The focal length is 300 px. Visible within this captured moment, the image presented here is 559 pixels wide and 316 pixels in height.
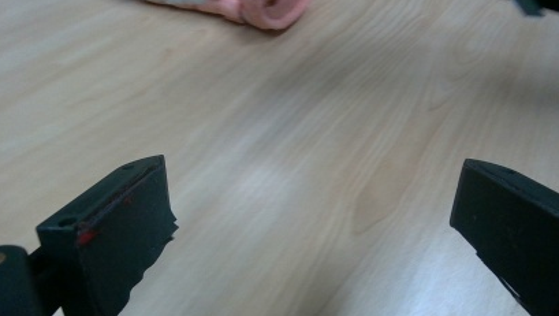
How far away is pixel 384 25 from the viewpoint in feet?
0.997

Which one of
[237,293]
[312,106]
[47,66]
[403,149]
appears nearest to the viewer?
[237,293]

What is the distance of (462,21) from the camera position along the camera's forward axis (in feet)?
1.023

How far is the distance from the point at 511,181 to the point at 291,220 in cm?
11.5

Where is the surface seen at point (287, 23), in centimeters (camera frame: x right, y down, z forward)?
(0.8, -12.9, 28.5)

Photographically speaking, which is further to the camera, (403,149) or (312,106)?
(312,106)

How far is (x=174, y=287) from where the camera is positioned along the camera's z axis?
14.9 cm

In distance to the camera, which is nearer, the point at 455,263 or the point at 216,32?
the point at 455,263

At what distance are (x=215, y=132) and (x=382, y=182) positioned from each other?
0.119m

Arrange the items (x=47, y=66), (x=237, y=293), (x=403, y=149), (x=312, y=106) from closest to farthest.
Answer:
(x=237, y=293) < (x=403, y=149) < (x=312, y=106) < (x=47, y=66)

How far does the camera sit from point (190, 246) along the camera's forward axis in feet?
0.529

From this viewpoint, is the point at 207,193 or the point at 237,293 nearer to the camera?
the point at 237,293

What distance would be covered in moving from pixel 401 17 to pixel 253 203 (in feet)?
0.878

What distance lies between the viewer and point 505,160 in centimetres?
20.1

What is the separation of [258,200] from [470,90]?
0.201m

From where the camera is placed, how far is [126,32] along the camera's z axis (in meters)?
0.287

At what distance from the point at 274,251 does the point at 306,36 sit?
21.4 centimetres

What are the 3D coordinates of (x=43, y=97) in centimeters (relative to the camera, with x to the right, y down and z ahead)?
(-18.5, -4.7, 23.1)

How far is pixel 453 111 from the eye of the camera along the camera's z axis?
229 mm

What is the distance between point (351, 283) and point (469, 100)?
18.2 centimetres

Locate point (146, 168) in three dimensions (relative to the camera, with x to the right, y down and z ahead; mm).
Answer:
(-35, 3, 79)

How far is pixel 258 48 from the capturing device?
0.274m

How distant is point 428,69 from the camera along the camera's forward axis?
26.0 cm
